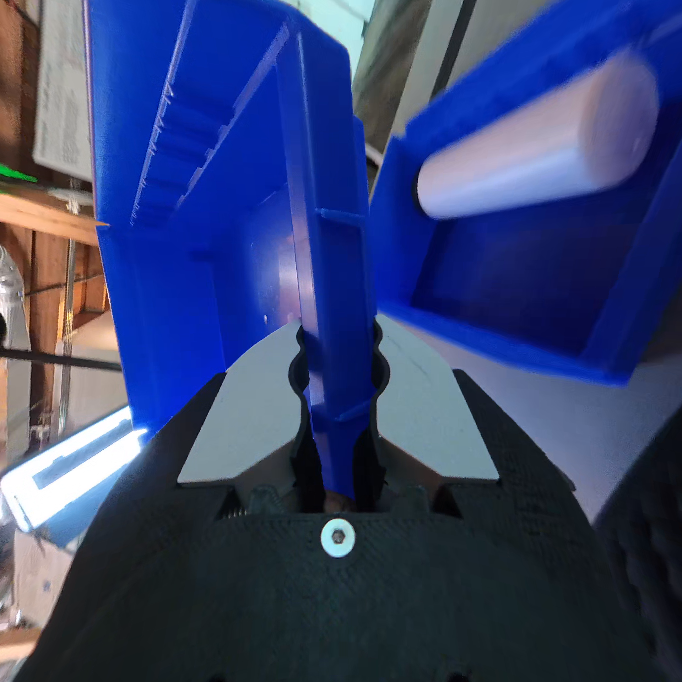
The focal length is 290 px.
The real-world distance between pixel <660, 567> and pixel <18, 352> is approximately 75.3 in.
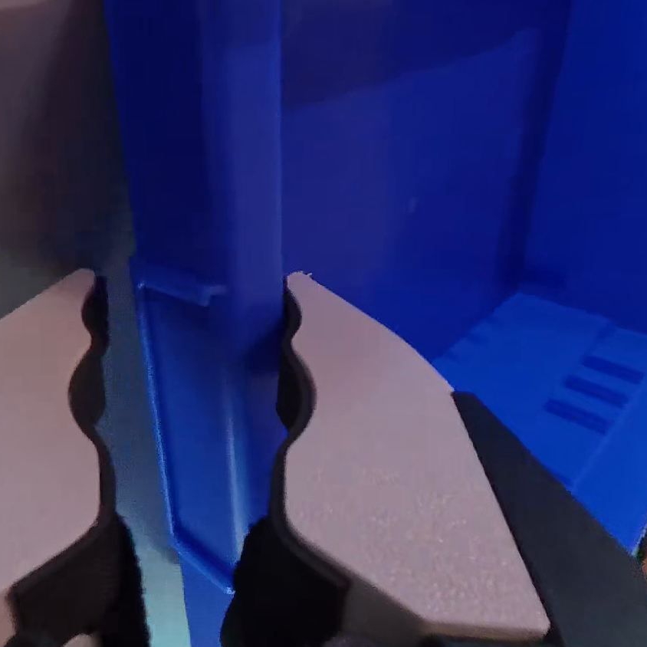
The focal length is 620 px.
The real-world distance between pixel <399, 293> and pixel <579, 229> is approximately 5.7 in.
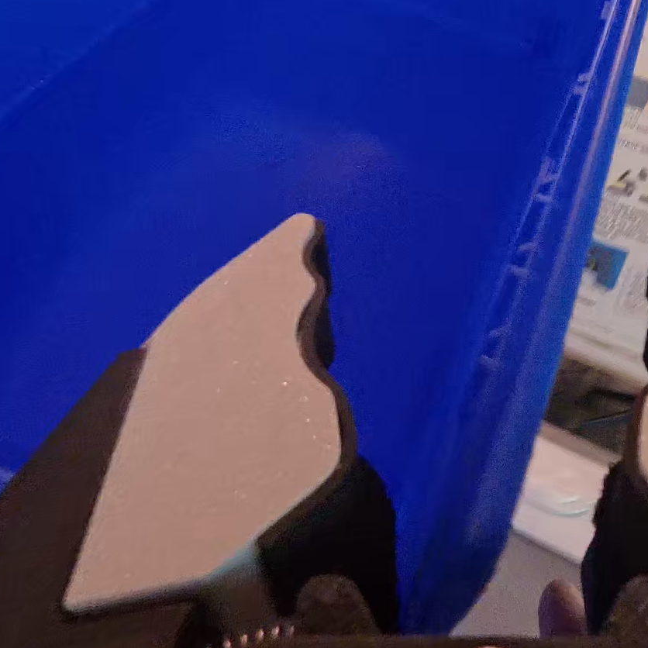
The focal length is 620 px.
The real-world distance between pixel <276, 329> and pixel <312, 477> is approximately 1.1 in.
